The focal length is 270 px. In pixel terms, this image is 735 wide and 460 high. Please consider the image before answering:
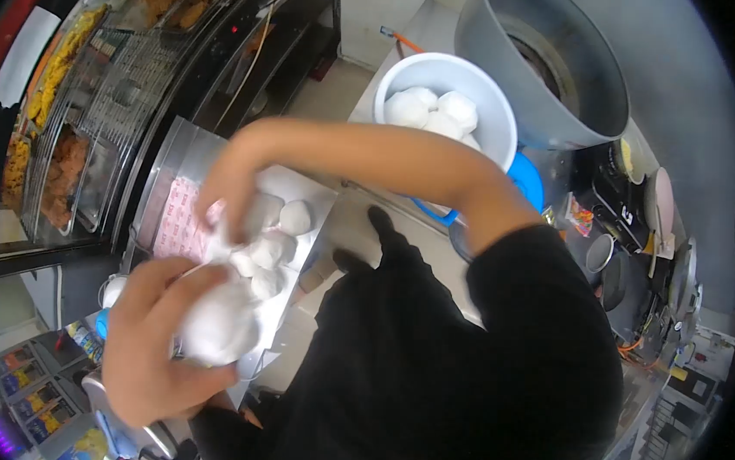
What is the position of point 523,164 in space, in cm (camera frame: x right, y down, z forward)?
(44.5, -18.3, 64.4)

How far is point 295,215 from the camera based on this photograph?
0.638m

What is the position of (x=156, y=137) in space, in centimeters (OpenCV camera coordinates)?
(-57.7, -25.8, 53.1)

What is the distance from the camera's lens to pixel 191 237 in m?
0.642

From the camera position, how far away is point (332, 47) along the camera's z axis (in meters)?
1.376

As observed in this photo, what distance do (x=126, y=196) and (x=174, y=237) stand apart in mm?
202

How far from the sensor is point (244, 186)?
238 mm

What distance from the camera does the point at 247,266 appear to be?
61.9 centimetres

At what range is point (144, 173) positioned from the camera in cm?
53.3

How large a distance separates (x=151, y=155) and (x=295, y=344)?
94.5 cm

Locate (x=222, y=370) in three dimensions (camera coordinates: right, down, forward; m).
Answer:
(-0.110, 0.109, 0.162)

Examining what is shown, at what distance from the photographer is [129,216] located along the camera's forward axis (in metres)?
0.530

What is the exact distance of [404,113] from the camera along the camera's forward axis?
15.98 inches

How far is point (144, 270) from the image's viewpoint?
0.468 ft
